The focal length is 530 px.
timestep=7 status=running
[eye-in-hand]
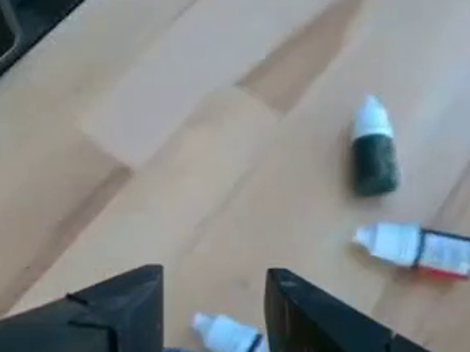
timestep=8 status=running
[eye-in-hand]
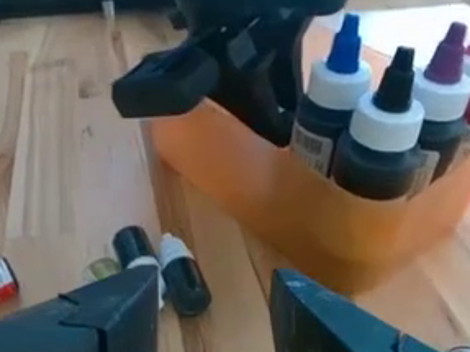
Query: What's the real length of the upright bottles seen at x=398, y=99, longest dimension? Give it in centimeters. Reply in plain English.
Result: The true length of the upright bottles seen at x=398, y=99, not its pixel size, is 6.3 cm.
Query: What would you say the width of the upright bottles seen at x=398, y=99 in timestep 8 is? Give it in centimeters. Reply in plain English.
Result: Width-wise, the upright bottles seen at x=398, y=99 in timestep 8 comes in at 2.9 cm.
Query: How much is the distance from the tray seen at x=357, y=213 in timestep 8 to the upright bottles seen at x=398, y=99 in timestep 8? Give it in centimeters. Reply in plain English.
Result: From the tray seen at x=357, y=213 in timestep 8 to the upright bottles seen at x=398, y=99 in timestep 8 it is 5.1 cm.
